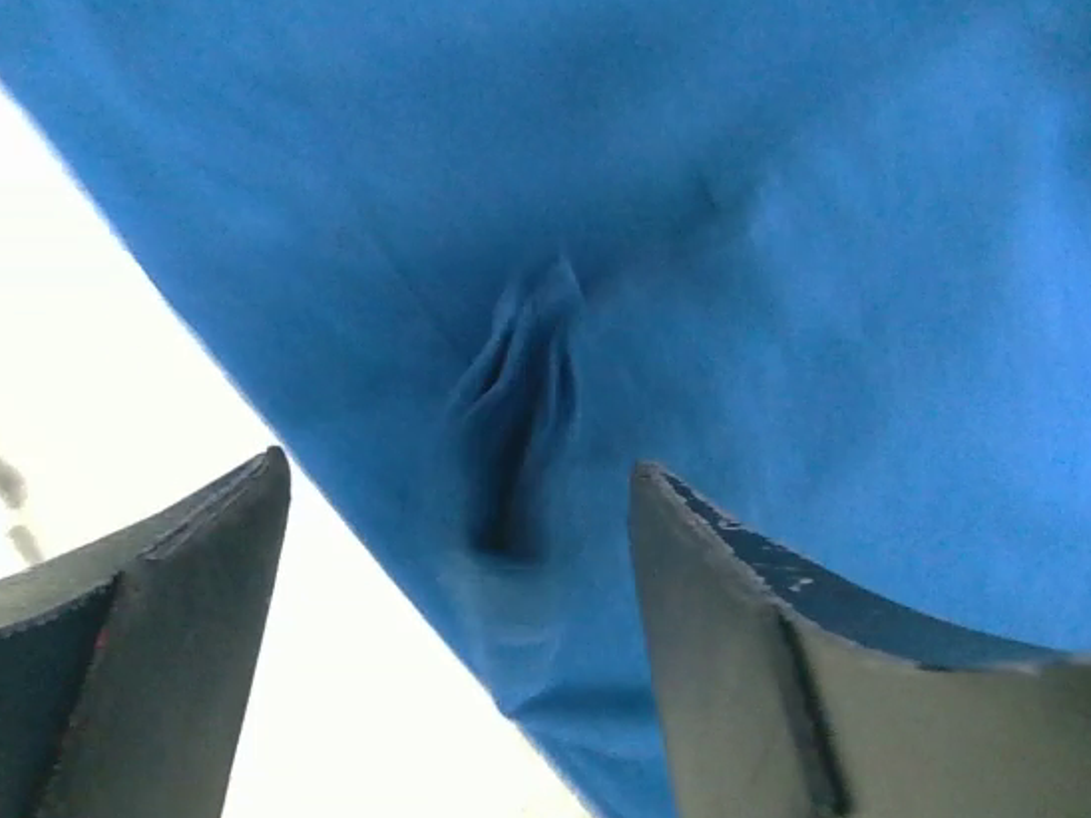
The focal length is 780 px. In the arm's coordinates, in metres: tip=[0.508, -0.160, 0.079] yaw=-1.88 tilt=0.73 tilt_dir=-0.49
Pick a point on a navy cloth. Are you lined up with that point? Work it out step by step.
Navy cloth: pixel (546, 194)
Where the gripper would land if lowered straight down: (432, 416)
Error right in the picture ≈ 0.028 m
Error up in the picture ≈ 0.057 m
Picture right, in the arm's axes = (cos(yaw), sin(yaw)) = (cos(-1.88), sin(-1.88)) = (-0.304, -0.953)
Picture up, in the arm's axes = (-sin(yaw), cos(yaw)) = (0.953, -0.304)
Move = error right * picture right + error up * picture up = 0.028 * (-0.304, -0.953) + 0.057 * (0.953, -0.304) = (0.046, -0.044) m
New position = tip + move = (0.508, -0.160) + (0.046, -0.044) = (0.554, -0.204) m
Distance to move = sqrt(0.046^2 + (-0.044)^2) = 0.064 m
Lined up (within 0.02 m)? 0.064 >= 0.02, so no
